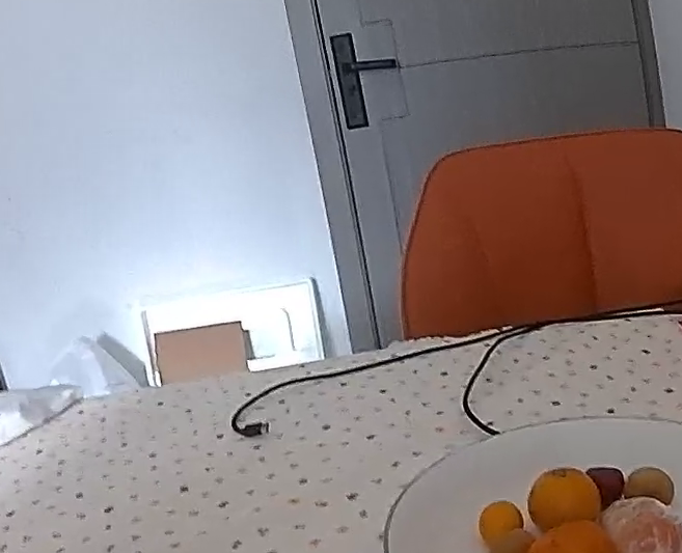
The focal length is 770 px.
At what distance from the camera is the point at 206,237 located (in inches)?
78.44

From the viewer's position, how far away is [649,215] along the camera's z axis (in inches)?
36.18

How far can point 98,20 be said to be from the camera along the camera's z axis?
187.4cm

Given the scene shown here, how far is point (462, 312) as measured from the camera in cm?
89.4

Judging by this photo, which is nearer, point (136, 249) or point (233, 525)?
point (233, 525)

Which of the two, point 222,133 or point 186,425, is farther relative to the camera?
point 222,133

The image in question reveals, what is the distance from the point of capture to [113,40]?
1.89 metres

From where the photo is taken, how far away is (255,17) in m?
1.86

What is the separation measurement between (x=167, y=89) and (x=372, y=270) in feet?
2.29

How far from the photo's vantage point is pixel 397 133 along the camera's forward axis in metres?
1.90

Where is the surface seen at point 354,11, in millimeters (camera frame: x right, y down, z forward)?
(37, -655, 1839)

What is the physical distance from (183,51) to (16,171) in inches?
22.03

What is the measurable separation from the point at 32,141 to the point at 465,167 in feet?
4.61

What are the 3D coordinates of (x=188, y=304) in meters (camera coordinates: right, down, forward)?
(-0.400, 0.070, 2.016)

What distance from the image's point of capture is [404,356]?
72.2 cm

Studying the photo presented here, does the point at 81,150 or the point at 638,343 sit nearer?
the point at 638,343

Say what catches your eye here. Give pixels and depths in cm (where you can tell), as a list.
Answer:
- peeled mandarin (658, 543): 30.2 cm
- orange chair (574, 222): 94.8 cm
- dark red fruit (605, 478): 39.6 cm
- black cable (475, 368)

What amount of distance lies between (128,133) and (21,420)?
1.37 metres
